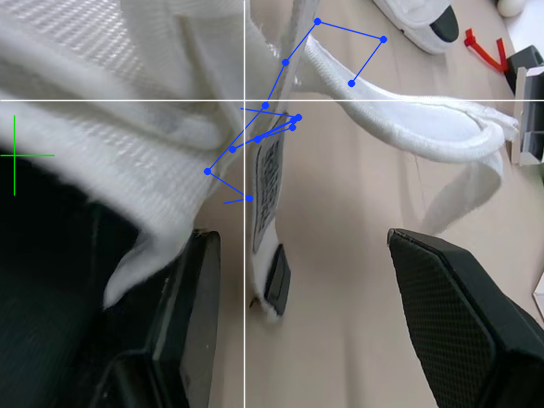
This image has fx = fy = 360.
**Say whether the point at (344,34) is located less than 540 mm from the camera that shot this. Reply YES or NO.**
YES

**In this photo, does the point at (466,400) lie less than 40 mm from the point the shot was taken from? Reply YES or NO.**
NO

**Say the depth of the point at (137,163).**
61 mm

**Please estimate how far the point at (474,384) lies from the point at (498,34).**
632 mm

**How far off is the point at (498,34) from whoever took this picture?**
537 mm

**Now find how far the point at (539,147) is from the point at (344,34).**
259 mm

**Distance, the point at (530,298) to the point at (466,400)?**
272 mm

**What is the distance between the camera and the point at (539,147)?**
370 mm

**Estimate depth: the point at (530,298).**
277 mm

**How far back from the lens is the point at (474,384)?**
62 mm

